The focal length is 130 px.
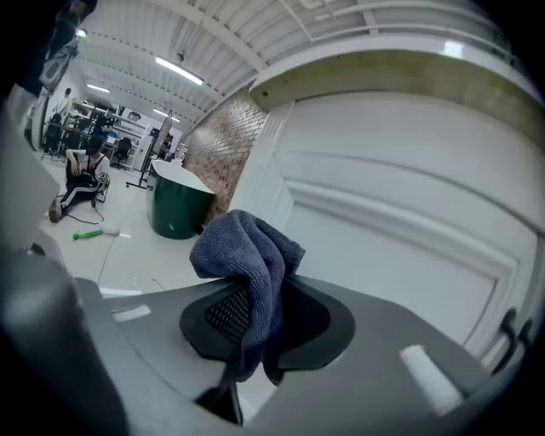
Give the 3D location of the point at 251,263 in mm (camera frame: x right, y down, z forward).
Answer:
(-15, 33, 84)

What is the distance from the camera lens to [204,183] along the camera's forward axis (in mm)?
1499

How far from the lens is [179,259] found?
31.12 inches

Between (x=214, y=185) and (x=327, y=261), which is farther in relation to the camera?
(x=214, y=185)

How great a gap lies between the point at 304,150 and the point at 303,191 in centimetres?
4.1

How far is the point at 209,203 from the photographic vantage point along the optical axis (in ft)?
3.87

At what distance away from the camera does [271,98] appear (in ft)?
0.47

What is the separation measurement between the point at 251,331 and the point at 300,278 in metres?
0.06

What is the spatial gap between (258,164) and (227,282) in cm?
12.3

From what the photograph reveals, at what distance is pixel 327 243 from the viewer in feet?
0.29

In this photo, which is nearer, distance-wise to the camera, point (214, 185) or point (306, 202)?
point (306, 202)

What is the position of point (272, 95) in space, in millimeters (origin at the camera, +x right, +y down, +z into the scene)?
(0, -163, 137)

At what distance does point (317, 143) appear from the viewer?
0.339 ft

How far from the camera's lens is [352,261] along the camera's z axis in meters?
0.07

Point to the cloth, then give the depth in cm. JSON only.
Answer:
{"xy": [247, 251], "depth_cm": 8.8}

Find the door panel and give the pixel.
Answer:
(409, 256)

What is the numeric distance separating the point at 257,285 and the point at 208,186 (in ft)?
5.19

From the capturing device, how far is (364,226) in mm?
74

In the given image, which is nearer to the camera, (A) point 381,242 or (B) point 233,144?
(A) point 381,242
